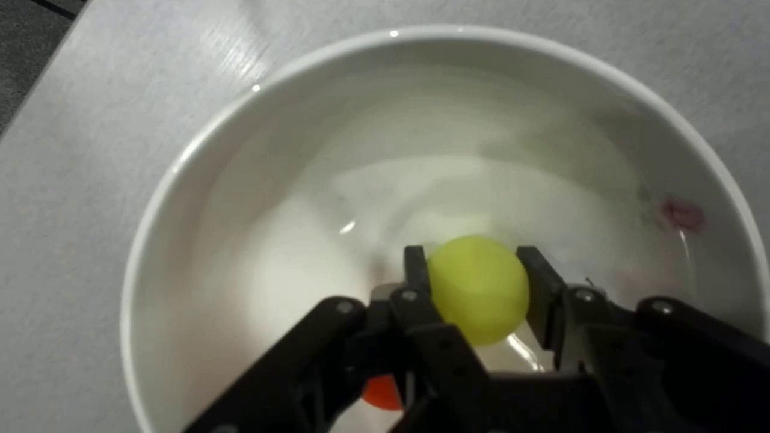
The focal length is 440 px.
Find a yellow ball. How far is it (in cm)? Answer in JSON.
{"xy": [478, 294], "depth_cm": 14.5}
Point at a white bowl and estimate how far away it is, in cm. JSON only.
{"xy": [446, 35], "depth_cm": 10.1}
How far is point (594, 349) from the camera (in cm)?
9.5
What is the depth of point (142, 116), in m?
0.187
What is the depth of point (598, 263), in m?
0.164
